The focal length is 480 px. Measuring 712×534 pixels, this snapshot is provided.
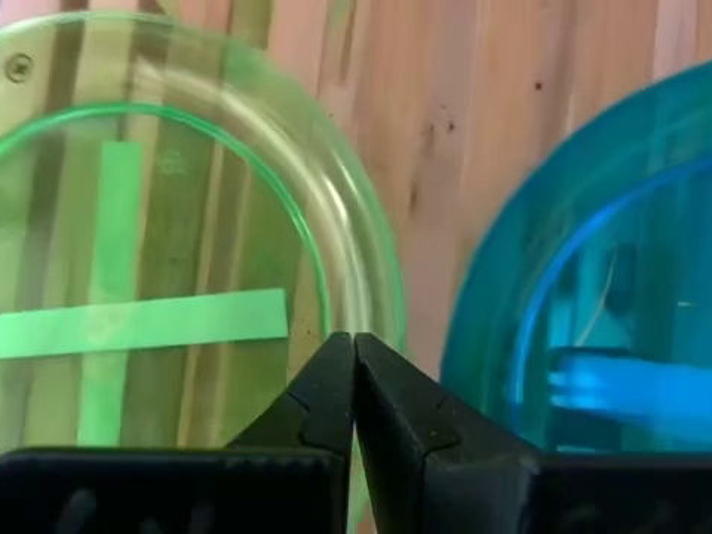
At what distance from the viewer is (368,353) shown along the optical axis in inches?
3.63

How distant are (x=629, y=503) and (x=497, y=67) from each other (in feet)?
0.953

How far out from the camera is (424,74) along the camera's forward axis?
0.289 meters

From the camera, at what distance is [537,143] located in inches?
11.19

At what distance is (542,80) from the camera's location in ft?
0.939

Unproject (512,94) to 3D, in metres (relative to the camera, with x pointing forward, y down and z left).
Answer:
(0.287, -0.100, -0.090)

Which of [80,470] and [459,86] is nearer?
[80,470]

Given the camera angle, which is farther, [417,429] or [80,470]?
[417,429]

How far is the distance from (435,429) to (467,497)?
0.015 m

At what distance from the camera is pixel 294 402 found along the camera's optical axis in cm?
6.9

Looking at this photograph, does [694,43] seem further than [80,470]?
Yes

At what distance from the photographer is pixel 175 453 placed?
3.4 centimetres

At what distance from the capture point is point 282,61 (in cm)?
29.2

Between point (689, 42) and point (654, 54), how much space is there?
1.9 cm

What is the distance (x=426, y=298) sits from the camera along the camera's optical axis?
280 millimetres

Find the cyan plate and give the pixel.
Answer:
(620,297)

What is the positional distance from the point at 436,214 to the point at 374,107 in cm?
7.4

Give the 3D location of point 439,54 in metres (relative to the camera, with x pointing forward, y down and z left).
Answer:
(0.290, -0.126, -0.049)
